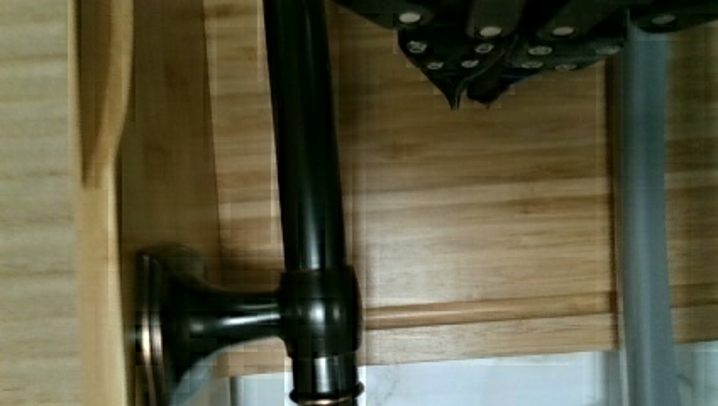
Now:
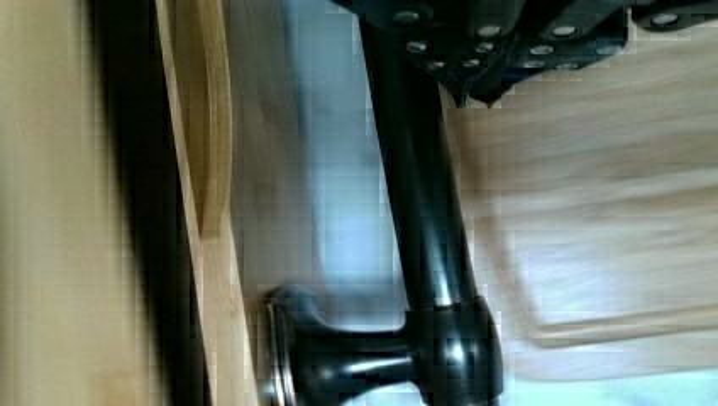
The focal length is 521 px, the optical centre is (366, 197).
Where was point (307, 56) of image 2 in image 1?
out of view
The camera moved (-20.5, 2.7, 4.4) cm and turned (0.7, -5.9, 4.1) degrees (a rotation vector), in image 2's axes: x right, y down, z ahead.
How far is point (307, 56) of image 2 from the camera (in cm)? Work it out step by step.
In image 1: out of view, so can't triangulate
Depth by eye ≈ 23.1 cm
